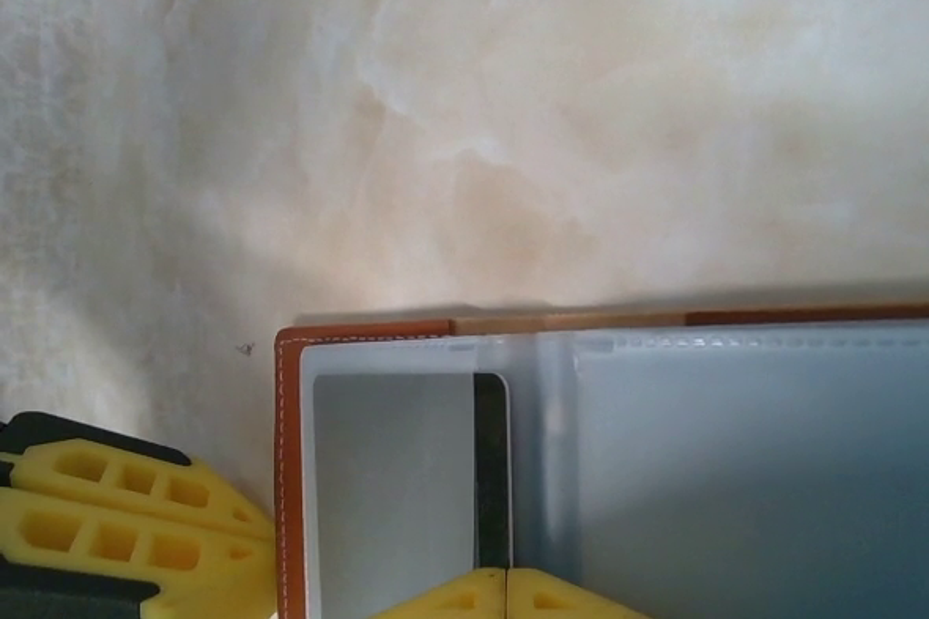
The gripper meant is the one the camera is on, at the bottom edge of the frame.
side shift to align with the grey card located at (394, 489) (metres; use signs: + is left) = +0.021
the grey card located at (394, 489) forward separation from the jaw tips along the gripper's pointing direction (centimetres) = 2.6
